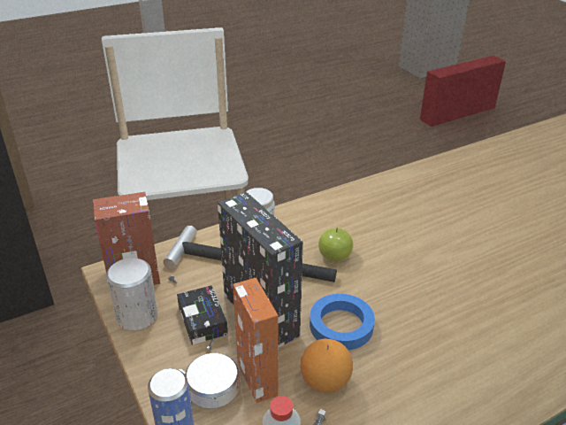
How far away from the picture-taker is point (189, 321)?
3.315 feet

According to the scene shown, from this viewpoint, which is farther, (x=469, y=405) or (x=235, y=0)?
(x=235, y=0)

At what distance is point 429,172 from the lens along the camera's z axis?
57.67 inches

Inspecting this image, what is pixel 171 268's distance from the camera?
1.169 m

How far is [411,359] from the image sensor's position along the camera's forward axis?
0.990 m

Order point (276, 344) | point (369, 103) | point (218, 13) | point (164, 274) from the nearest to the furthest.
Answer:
point (276, 344), point (164, 274), point (369, 103), point (218, 13)

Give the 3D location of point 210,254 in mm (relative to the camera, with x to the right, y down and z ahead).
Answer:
(-143, 83, 1178)

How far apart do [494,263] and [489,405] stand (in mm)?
350

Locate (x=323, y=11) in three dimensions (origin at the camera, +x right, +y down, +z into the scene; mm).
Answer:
(338, -1689, 4977)

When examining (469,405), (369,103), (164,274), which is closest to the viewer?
(469,405)

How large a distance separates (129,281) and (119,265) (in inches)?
1.84

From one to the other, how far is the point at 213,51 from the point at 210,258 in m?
1.164

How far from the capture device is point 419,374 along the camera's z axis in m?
0.966

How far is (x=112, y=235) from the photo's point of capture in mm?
1041

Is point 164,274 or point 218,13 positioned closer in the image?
point 164,274

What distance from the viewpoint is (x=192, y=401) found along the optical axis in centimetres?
91.4

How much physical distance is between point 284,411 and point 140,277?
35.4 cm

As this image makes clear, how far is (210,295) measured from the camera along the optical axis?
106.3 centimetres

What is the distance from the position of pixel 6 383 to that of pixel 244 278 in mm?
1291

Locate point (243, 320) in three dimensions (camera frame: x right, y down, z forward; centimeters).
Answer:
(-5.7, 15.7, 86.5)

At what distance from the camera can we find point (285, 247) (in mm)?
892

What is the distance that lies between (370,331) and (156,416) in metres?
0.389
